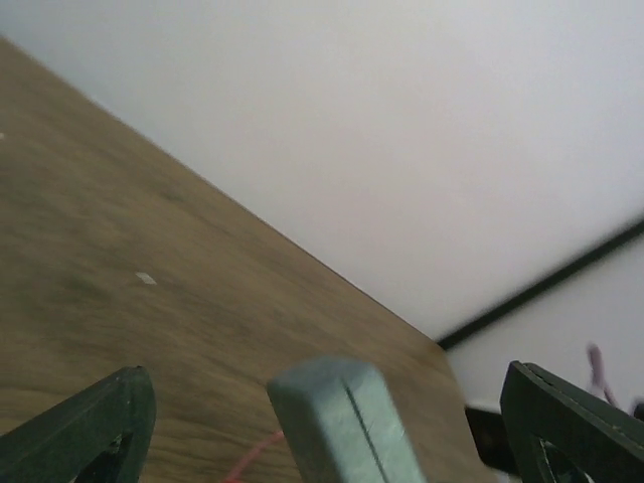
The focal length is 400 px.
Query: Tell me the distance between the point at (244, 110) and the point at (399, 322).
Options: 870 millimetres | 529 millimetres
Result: 529 millimetres
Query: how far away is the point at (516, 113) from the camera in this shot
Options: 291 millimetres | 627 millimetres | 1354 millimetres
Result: 627 millimetres
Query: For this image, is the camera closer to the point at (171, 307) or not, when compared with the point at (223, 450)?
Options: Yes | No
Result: No
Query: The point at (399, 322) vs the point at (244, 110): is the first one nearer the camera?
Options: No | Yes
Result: No
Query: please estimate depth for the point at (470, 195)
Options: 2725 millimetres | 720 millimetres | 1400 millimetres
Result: 720 millimetres
